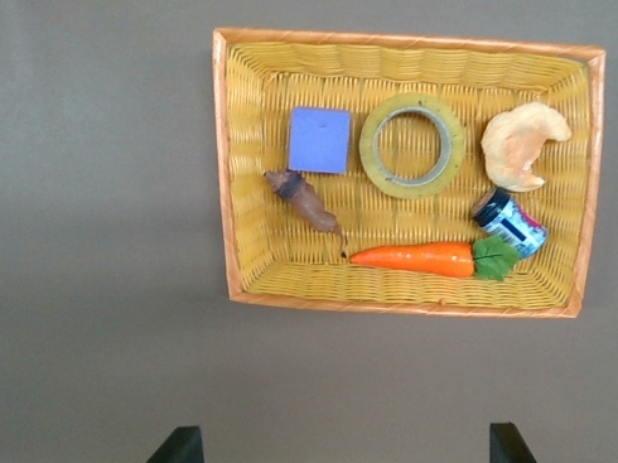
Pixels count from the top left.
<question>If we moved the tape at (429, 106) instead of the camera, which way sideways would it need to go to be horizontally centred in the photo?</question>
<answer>Left</answer>
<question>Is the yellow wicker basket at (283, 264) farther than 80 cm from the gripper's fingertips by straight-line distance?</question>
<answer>Nope</answer>
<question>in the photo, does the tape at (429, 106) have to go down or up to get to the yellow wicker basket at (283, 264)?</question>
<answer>Down</answer>
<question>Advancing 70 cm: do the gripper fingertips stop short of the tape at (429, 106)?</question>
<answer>Nope</answer>
